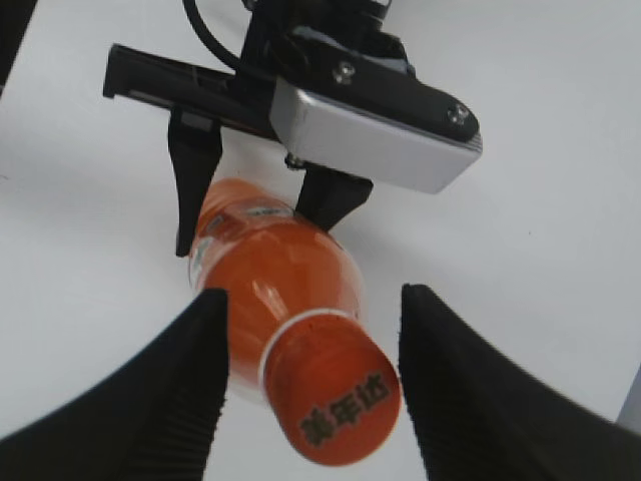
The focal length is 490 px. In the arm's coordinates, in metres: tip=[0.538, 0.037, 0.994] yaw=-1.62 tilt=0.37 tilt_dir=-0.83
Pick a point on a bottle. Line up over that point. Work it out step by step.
Bottle: at (279, 262)
Where the gripper would land: (318, 325)
Error right in the picture ~ -0.003 m
Error up in the picture ~ 0.009 m
Picture right, in the arm's axes = (cos(yaw), sin(yaw)) = (cos(-1.62), sin(-1.62)) = (-0.049, -0.999)
Picture up, in the arm's axes = (-sin(yaw), cos(yaw)) = (0.999, -0.049)
Move = error right * picture right + error up * picture up = -0.003 * (-0.049, -0.999) + 0.009 * (0.999, -0.049) = (0.009, 0.003) m
New position = tip + move = (0.538, 0.037) + (0.009, 0.003) = (0.547, 0.040) m
Distance to move = sqrt(0.009**2 + 0.003**2) = 0.009 m
Lined up before moving (within 0.02 m)? 0.009 < 0.02, so yes
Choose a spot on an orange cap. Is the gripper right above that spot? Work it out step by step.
Orange cap: at (335, 386)
Where the gripper would land: (318, 325)
Error right in the picture ~ -0.001 m
Error up in the picture ~ -0.009 m
Picture right, in the arm's axes = (cos(yaw), sin(yaw)) = (cos(-1.62), sin(-1.62)) = (-0.049, -0.999)
Picture up, in the arm's axes = (-sin(yaw), cos(yaw)) = (0.999, -0.049)
Move = error right * picture right + error up * picture up = -0.001 * (-0.049, -0.999) + (-0.009) * (0.999, -0.049) = (-0.009, 0.001) m
New position = tip + move = (0.538, 0.037) + (-0.009, 0.001) = (0.529, 0.038) m
Distance to move = sqrt((-0.009)**2 + 0.001**2) = 0.009 m
Lined up (within 0.02 m)? 0.009 < 0.02, so yes
